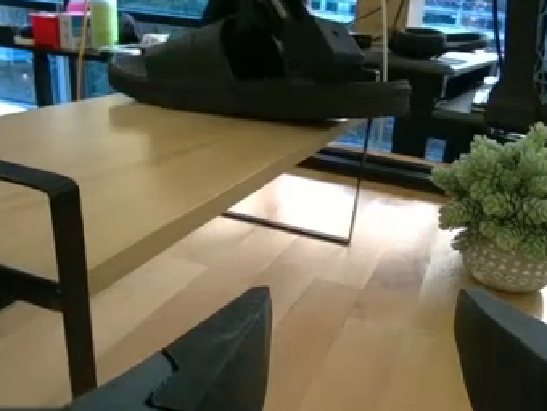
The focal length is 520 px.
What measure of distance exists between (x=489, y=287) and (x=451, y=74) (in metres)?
0.72

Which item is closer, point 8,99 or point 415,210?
point 415,210

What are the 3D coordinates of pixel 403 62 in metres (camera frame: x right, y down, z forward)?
(0.279, -0.307, 1.106)

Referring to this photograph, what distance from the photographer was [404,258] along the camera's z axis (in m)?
0.52

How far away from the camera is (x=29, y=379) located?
1.108 ft

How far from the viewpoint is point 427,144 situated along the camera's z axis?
1.14m

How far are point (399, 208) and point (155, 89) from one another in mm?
353

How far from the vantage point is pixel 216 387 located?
6.8 cm

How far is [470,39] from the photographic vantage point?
1315 millimetres

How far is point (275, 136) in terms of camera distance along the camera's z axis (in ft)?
1.21

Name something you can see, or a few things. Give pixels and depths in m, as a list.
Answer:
- plank (123,170): 0.284 m

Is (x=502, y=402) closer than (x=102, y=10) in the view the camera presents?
Yes

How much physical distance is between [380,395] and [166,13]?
341.9 centimetres

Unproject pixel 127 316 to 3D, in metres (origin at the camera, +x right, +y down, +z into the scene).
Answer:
(-0.110, 0.085, 0.406)

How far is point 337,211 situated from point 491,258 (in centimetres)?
21.3

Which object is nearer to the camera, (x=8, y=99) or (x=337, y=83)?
(x=337, y=83)

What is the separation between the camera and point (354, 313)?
1.384 feet

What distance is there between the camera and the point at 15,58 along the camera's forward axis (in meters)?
3.91
